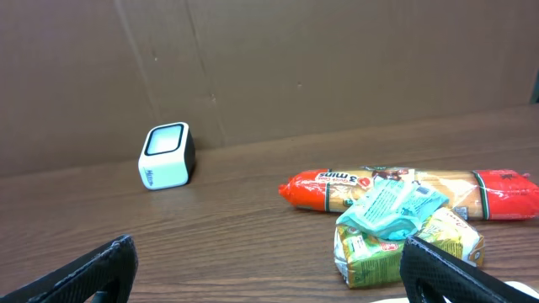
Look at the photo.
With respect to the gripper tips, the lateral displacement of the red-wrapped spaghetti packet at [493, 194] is 25 centimeters to the right.
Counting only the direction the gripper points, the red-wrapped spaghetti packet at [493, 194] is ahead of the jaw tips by 18 centimeters.
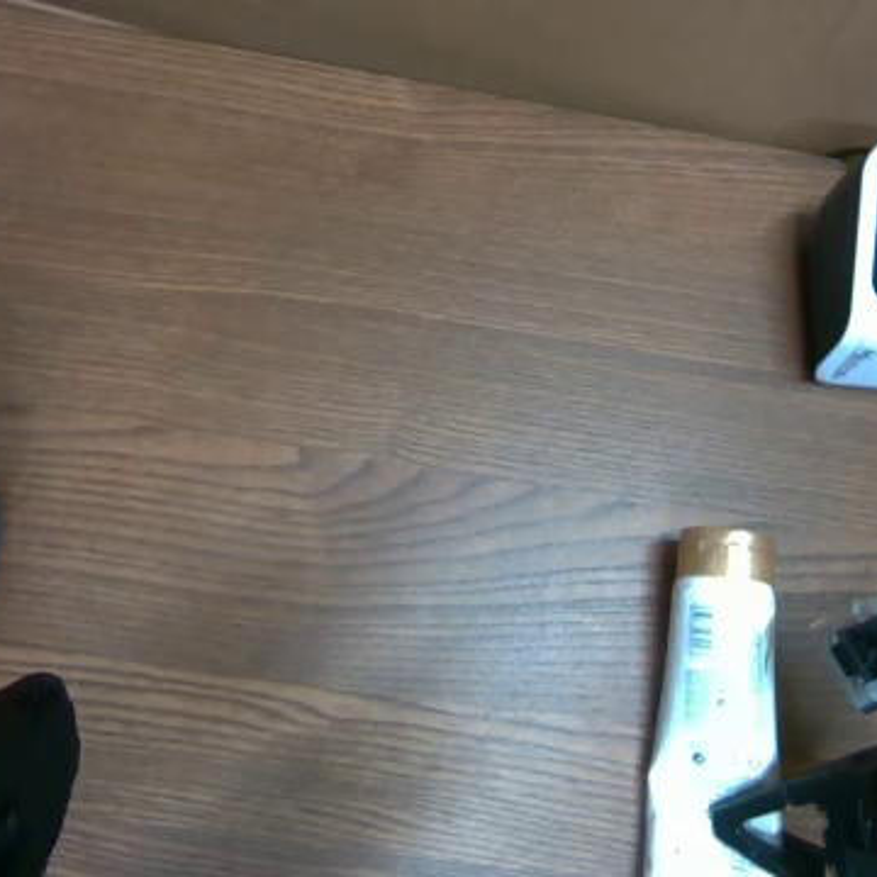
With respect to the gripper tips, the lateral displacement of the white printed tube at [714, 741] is 11 centimeters to the right.
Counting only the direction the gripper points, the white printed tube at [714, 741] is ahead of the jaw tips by 21 centimeters.
